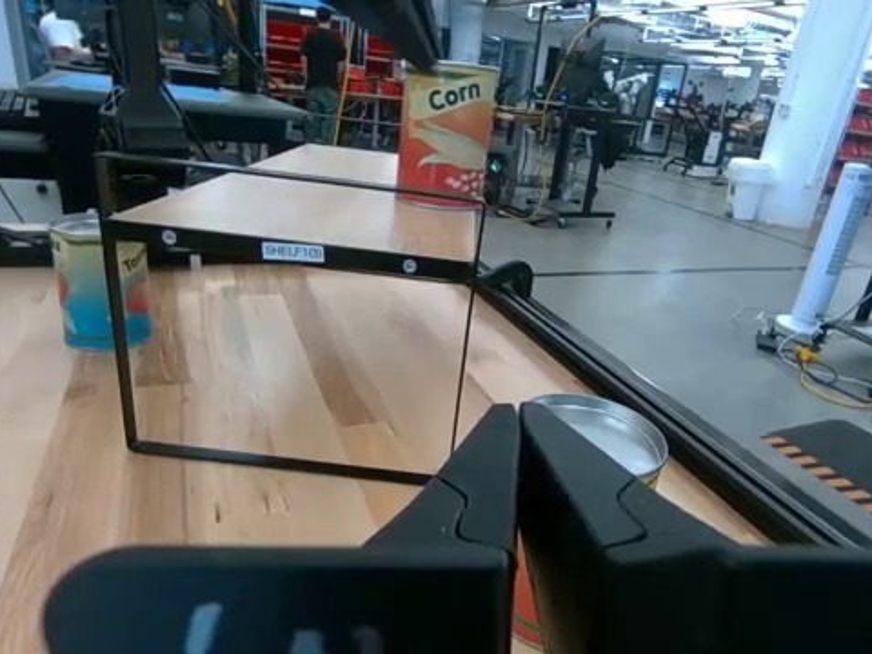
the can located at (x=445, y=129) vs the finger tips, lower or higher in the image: Higher.
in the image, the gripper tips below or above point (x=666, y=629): Above.
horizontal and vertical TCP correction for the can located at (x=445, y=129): Left: 20 mm, then up: 42 mm.
